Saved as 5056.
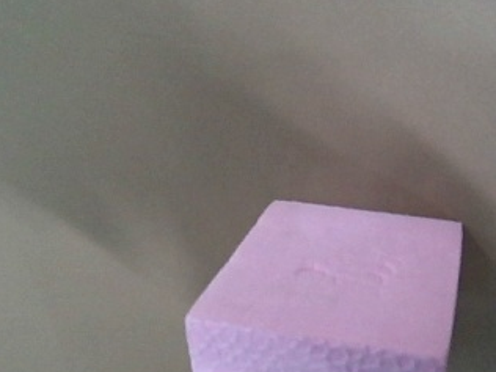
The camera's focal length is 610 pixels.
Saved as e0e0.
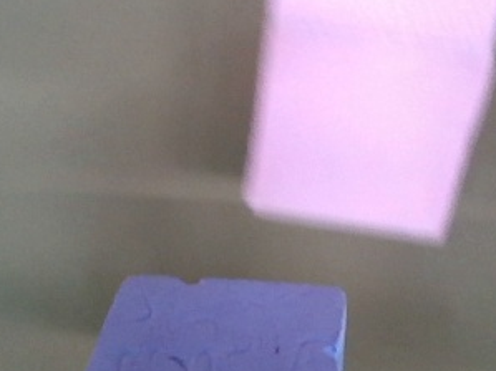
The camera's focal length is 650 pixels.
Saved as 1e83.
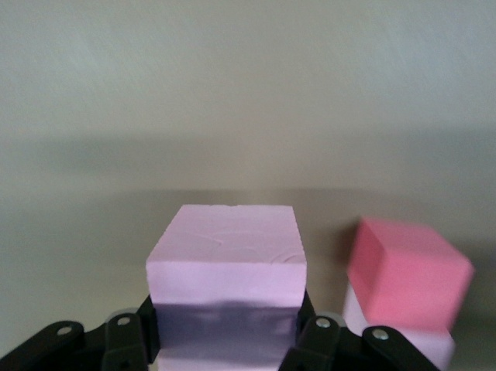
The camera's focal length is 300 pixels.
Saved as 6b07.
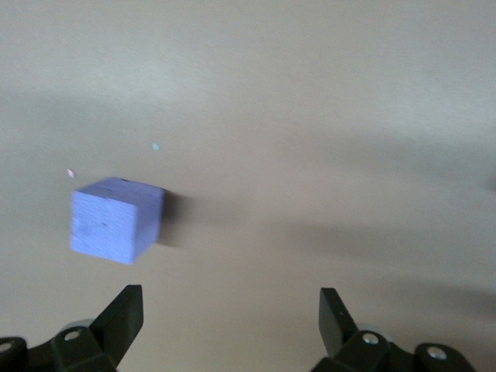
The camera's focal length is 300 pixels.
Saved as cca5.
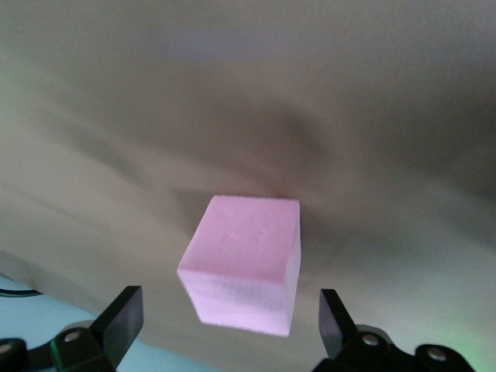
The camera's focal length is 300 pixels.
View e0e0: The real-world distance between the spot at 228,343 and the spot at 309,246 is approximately 5.1 inches.
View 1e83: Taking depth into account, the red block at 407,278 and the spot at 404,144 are 4.1 inches apart.
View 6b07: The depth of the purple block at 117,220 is 9.8 inches.
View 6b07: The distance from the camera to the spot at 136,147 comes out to 11.9 inches.
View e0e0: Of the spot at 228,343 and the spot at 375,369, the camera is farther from the spot at 375,369.
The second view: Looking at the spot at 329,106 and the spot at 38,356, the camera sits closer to the spot at 329,106.
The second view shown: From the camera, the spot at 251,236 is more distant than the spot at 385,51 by 3.7 inches.
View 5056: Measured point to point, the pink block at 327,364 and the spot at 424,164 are 2.6 inches apart.
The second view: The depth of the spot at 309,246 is 10.7 inches.
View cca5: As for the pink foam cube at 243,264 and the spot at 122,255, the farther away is the spot at 122,255.
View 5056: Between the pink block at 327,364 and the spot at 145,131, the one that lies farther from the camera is the spot at 145,131.
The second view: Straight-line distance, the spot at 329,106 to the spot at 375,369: 6.1 inches.
